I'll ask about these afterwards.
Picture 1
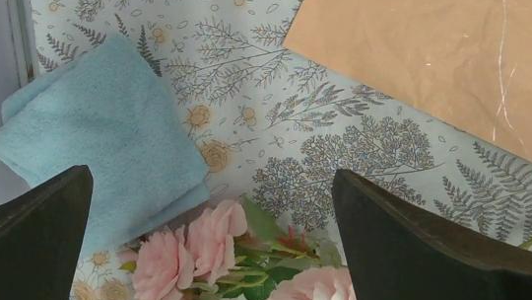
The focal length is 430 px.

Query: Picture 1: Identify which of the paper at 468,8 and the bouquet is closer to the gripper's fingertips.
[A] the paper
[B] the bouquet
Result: [B] the bouquet
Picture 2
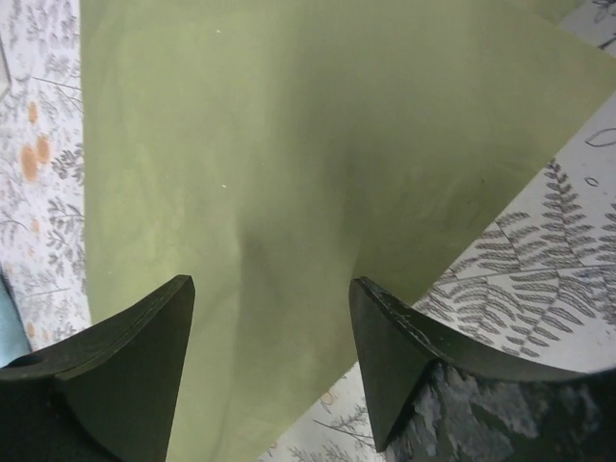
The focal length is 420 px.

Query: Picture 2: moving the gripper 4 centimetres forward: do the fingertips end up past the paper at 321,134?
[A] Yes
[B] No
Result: [B] No
